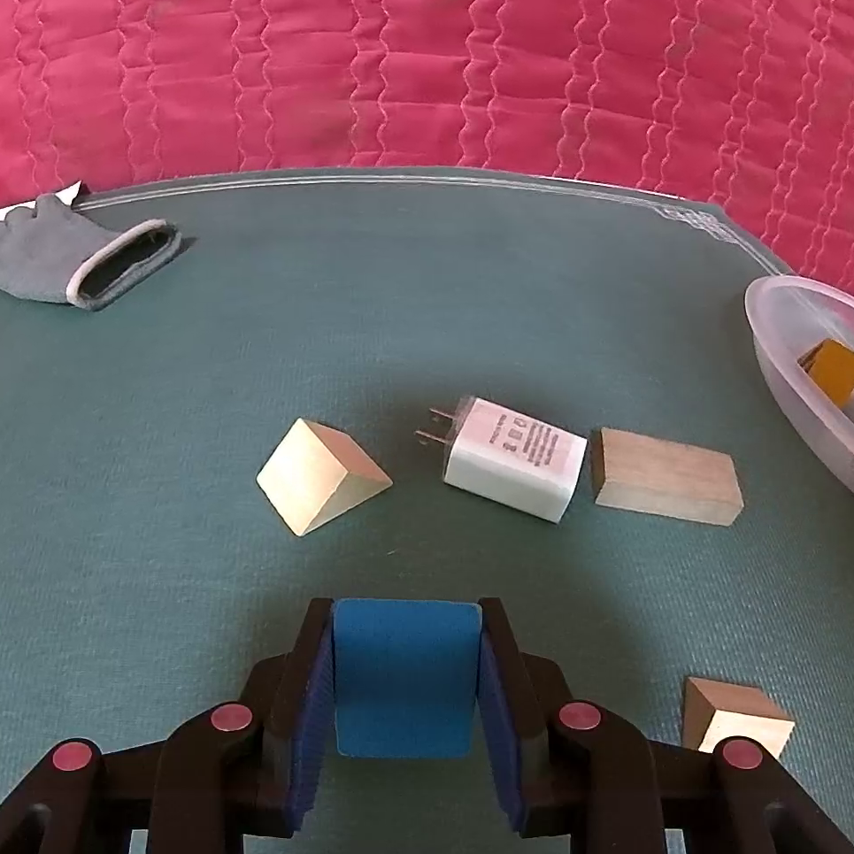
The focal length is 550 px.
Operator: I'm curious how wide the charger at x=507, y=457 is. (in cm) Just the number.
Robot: 3.1
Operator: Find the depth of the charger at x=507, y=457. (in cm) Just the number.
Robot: 17.5
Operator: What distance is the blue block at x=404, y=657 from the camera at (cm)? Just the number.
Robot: 10.7
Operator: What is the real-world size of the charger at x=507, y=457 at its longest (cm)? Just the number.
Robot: 4.6
